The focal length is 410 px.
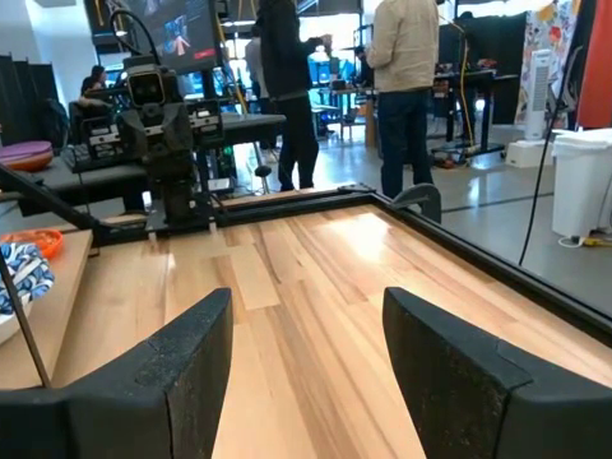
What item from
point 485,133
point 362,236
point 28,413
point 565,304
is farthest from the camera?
point 485,133

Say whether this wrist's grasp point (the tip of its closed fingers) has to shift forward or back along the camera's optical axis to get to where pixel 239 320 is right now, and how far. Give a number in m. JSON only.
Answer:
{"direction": "forward", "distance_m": 0.340}

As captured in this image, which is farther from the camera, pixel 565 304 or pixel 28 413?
pixel 565 304

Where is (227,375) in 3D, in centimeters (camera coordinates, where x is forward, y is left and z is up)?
(9.4, 1.8, -3.4)

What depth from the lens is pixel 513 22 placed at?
14.919ft

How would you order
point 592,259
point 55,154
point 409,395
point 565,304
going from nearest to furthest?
1. point 409,395
2. point 565,304
3. point 55,154
4. point 592,259

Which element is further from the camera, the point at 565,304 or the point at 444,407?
the point at 565,304

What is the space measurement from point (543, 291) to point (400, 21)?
2.616m

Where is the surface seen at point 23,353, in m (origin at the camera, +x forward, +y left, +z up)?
(0.335, 0.244, -0.107)

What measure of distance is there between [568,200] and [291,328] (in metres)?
2.691

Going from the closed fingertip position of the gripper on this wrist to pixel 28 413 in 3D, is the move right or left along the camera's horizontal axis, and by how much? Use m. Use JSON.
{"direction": "left", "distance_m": 0.025}

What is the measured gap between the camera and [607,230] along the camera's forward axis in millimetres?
2694

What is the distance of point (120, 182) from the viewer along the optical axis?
3.186 ft

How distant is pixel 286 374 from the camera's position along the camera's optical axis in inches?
14.23

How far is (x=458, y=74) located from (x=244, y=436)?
14.610ft

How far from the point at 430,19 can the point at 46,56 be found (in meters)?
4.561

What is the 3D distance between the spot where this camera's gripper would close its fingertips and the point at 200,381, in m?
0.044

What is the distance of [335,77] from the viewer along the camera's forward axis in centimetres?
571.7

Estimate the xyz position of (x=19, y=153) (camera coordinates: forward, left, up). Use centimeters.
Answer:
(108.8, 80.0, 21.2)

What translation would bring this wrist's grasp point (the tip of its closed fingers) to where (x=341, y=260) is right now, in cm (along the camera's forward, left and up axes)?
(47.0, -4.5, -2.4)

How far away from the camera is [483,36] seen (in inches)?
172.29

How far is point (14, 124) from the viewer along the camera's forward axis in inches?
176.86

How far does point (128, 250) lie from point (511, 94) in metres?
5.105

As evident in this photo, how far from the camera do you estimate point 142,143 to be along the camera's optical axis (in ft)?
1.633

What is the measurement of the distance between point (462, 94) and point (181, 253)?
14.321 ft

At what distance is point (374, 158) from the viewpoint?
15.844 ft

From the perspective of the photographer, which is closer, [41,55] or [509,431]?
[509,431]
